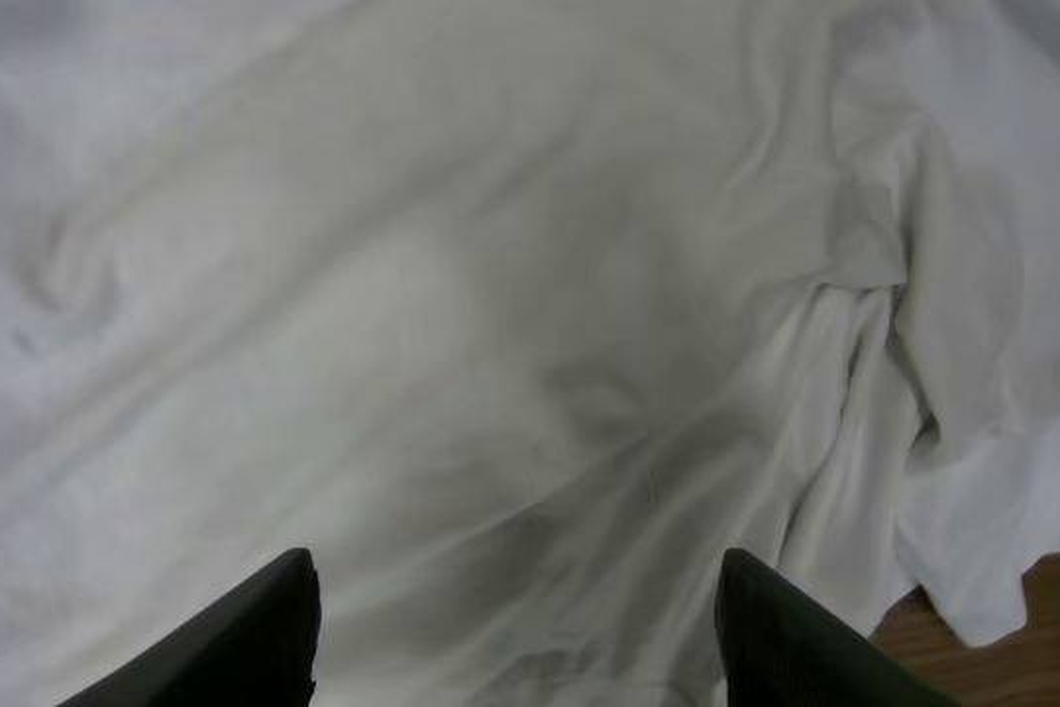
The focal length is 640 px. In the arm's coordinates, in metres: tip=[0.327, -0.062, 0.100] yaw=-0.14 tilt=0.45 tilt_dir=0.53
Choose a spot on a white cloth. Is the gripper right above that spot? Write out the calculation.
White cloth: pixel (511, 297)
Where the gripper would land: (392, 396)
Offset right in the picture ≈ 0.039 m
Offset up in the picture ≈ 0.031 m
Picture right, in the arm's axes = (cos(yaw), sin(yaw)) = (cos(-0.14), sin(-0.14)) = (0.990, -0.140)
Picture up, in the arm's axes = (-sin(yaw), cos(yaw)) = (0.140, 0.990)
Move = offset right × picture right + offset up × picture up = 0.039 × (0.990, -0.140) + 0.031 × (0.140, 0.990) = (0.043, 0.025) m
Target = tip + move = (0.327, -0.062) + (0.043, 0.025) = (0.370, -0.037) m
Distance to move = √(0.043² + 0.025²) = 0.050 m
Lined up (within 0.02 m)? 0.050 ≥ 0.02, so no
